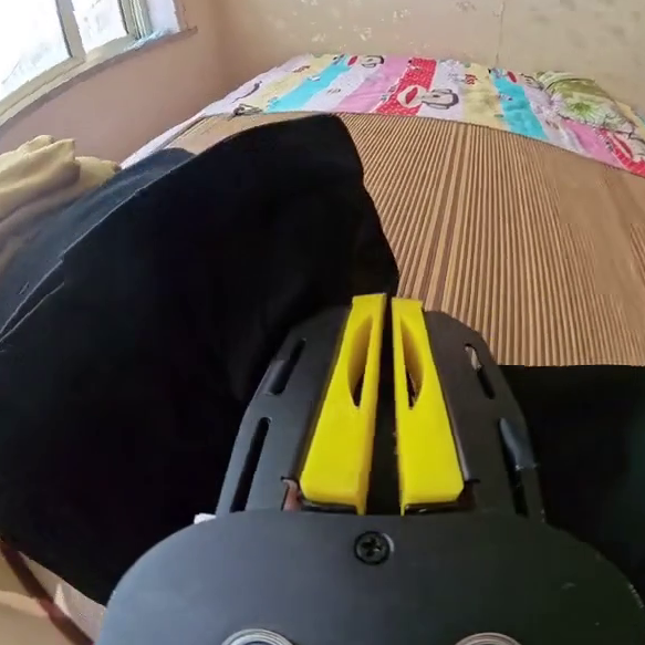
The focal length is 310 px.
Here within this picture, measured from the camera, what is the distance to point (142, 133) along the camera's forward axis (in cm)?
132.6

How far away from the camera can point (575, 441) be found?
240 millimetres

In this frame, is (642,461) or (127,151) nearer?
(642,461)

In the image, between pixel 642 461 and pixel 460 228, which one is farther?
pixel 460 228

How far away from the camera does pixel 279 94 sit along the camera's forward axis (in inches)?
41.63

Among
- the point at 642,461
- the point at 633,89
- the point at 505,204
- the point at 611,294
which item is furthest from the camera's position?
the point at 633,89

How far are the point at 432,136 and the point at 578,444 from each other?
73.8 cm

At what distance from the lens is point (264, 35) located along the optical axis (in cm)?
142.5

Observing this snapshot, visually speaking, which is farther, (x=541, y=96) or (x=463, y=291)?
(x=541, y=96)

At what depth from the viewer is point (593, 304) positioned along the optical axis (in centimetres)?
33.2

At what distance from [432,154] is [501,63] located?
3.986ft

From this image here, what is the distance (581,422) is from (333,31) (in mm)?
2037

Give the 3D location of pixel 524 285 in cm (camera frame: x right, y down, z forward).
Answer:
(28.0, -4.9, 37.1)

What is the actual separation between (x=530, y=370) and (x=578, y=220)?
0.370 m

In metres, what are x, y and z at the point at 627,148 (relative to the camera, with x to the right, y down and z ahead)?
(1.000, -0.593, 0.599)

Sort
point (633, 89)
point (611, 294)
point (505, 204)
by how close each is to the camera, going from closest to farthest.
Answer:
1. point (611, 294)
2. point (505, 204)
3. point (633, 89)

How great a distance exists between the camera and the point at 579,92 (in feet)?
2.507

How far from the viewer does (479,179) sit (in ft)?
1.735

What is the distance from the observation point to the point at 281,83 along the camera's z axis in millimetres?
1148

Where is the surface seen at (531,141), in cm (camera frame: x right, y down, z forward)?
(54.4, -49.5, 62.1)

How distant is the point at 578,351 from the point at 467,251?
0.216 m

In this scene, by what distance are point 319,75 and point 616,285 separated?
142.7 cm

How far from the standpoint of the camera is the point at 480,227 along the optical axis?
45.0cm
